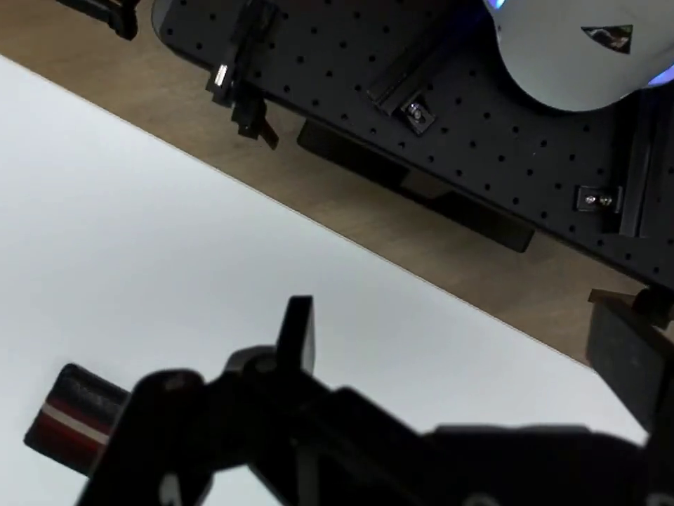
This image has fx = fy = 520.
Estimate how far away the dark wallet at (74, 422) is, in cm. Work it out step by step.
Real size ≈ 8.8 cm
Edges: (55, 460), (98, 377)
Apparent size = sqrt((98 - 55)^2 + (460 - 377)^2) = 93 px
Depth = focal length * real size / apparent size = 520 * 8.8 / 93 = 49.2 cm
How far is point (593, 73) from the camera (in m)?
0.39
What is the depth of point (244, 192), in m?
0.52
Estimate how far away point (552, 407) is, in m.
0.53
